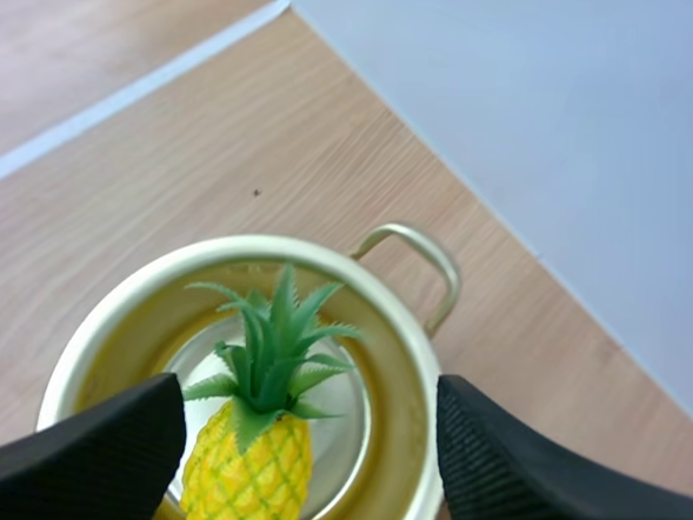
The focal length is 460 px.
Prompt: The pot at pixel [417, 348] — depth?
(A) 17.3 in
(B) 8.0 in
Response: B

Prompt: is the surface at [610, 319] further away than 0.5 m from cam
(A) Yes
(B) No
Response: B

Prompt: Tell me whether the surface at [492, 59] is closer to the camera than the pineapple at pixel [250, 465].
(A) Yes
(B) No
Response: B

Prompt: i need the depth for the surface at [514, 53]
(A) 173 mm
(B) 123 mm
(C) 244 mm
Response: C

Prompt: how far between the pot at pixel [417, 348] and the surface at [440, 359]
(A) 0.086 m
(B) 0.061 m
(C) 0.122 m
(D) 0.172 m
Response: A

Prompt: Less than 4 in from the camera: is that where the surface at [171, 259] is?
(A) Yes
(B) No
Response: B

